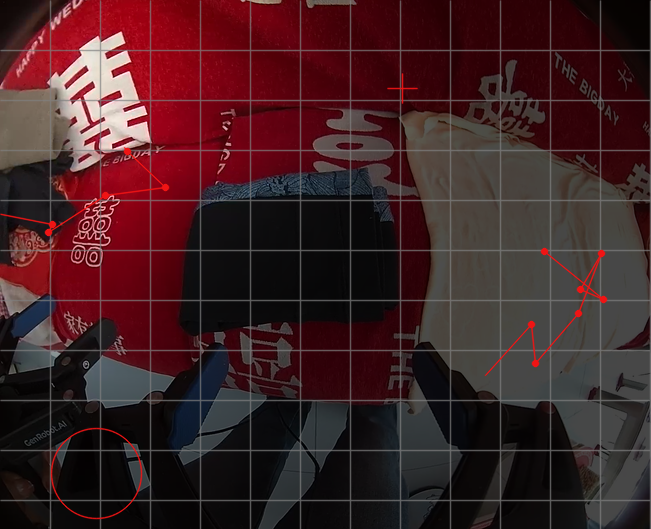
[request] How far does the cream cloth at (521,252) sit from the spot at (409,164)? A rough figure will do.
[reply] 245 mm.
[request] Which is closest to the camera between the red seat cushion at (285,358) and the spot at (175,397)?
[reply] The spot at (175,397).
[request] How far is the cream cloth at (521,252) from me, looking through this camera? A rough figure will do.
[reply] 321 mm.
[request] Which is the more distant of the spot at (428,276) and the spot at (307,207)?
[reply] The spot at (428,276).
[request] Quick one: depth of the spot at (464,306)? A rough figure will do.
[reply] 323 mm.
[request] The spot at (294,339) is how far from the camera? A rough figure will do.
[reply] 327 mm.
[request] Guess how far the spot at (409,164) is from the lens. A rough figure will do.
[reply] 368 mm.
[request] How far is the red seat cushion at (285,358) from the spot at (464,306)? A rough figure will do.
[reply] 268 mm.
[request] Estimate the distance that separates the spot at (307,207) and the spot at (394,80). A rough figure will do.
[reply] 306 mm.
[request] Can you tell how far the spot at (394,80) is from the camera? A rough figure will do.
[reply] 322 mm.
